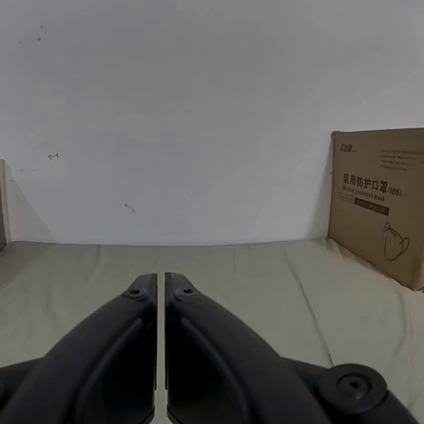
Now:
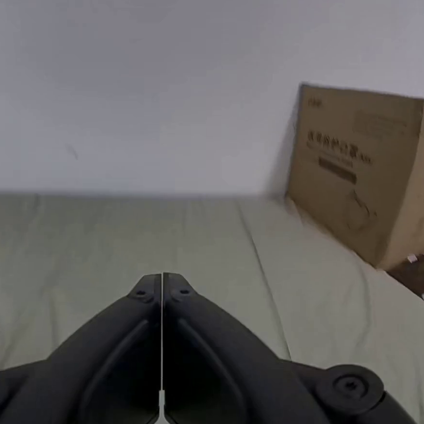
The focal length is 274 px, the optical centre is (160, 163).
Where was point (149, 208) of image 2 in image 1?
[201, 255]
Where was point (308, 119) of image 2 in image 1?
[342, 164]
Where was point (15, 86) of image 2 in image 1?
[77, 149]
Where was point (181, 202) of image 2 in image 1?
[230, 249]
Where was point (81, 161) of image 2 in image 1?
[138, 215]
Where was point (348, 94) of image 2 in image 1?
[372, 134]
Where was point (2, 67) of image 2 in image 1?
[65, 132]
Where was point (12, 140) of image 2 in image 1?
[75, 196]
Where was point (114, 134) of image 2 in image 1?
[167, 191]
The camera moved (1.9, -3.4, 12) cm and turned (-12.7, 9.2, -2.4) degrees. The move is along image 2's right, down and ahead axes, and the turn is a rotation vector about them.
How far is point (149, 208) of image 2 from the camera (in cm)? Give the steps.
Match in image 1: (201, 255)
Lens distortion: too large to triangulate
Estimated depth ≈ 95.5 cm
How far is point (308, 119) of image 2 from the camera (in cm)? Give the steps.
Match in image 1: (342, 164)
Lens distortion: too large to triangulate
Estimated depth ≈ 101.4 cm
